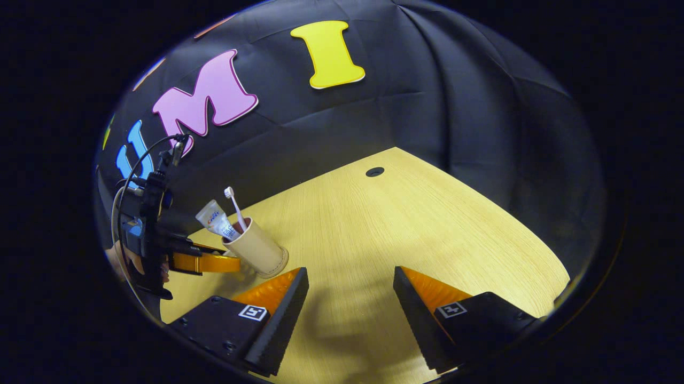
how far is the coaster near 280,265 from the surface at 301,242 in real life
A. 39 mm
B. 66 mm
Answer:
B
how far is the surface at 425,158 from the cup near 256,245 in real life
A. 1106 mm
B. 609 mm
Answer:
B
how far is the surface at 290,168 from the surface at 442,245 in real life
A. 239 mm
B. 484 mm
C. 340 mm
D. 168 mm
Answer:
B
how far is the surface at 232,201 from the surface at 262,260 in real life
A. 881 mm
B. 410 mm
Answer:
B
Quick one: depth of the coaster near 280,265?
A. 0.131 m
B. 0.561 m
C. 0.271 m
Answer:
C
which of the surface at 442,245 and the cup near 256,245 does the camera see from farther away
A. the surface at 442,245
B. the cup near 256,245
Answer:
B
